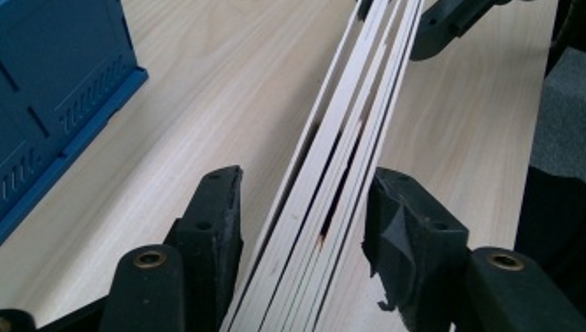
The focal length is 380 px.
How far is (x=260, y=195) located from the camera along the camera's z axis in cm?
22.7

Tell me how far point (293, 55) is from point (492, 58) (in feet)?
0.543

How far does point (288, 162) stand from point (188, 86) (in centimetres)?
9.3

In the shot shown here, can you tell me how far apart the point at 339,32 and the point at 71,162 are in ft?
0.738

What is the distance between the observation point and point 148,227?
0.680 feet

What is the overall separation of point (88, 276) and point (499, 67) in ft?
1.090

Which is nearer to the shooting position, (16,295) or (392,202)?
(392,202)

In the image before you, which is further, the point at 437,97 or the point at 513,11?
the point at 513,11

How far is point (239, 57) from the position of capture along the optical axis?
0.291m

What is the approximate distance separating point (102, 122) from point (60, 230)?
74 mm

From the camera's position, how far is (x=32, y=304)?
0.582 feet

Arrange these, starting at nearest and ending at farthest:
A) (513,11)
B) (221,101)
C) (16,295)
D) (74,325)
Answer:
1. (74,325)
2. (16,295)
3. (221,101)
4. (513,11)

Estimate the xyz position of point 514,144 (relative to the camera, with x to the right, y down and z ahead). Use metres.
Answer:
(0.156, -0.015, 0.276)

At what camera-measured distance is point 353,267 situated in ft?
0.691

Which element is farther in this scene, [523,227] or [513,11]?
[513,11]

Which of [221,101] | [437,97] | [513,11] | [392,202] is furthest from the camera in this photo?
[513,11]

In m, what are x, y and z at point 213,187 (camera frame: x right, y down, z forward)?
(-0.020, 0.005, 0.093)

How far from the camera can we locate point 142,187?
8.70 inches

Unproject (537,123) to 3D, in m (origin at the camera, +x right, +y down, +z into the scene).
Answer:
(0.736, -0.126, 1.187)

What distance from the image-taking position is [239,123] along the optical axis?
0.256 m

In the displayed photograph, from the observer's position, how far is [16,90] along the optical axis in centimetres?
17.5

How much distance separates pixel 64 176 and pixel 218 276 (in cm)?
18.7

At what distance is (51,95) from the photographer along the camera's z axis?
198mm
